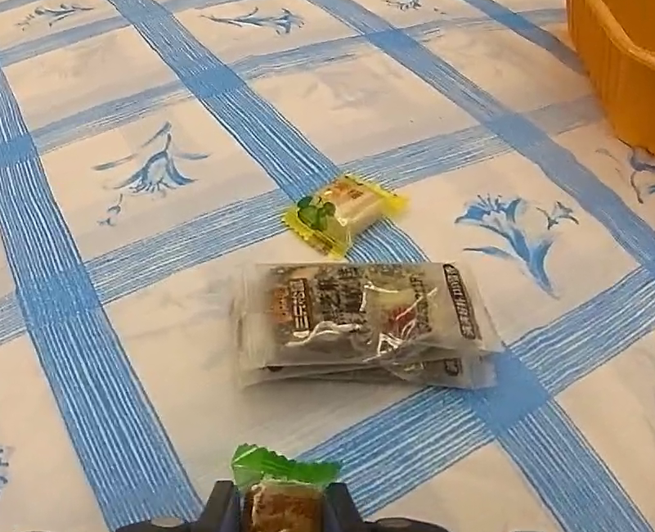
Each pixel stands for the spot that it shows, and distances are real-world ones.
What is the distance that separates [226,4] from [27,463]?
1.093 ft

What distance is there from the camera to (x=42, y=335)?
199 millimetres

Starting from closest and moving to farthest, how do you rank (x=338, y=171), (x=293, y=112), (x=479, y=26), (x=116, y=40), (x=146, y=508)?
(x=146, y=508)
(x=338, y=171)
(x=293, y=112)
(x=116, y=40)
(x=479, y=26)

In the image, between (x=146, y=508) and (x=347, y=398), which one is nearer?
(x=146, y=508)

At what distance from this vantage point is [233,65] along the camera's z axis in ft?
1.085

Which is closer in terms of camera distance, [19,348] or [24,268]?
[19,348]

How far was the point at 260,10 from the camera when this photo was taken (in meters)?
0.387

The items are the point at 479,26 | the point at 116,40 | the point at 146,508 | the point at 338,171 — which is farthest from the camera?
the point at 479,26

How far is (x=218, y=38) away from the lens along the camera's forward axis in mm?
355

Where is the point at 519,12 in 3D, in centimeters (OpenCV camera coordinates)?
(14.8, -19.7, 42.7)

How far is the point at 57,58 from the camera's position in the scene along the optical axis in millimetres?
337

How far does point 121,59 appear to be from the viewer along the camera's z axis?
0.334 m

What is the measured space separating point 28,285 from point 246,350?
0.096m

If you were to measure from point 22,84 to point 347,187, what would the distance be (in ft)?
0.698

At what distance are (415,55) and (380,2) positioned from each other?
8.4 centimetres

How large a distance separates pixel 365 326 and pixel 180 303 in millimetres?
70

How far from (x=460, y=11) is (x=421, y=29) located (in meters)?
0.053

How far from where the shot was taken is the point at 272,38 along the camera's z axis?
0.358m

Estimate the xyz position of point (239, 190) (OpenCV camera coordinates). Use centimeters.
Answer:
(-3.7, -3.3, 25.7)

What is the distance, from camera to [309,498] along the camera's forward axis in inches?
5.44

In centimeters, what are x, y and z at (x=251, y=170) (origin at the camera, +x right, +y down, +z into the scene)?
(-3.3, -4.2, 26.6)

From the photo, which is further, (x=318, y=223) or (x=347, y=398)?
(x=318, y=223)

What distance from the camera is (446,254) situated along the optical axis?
0.239 m
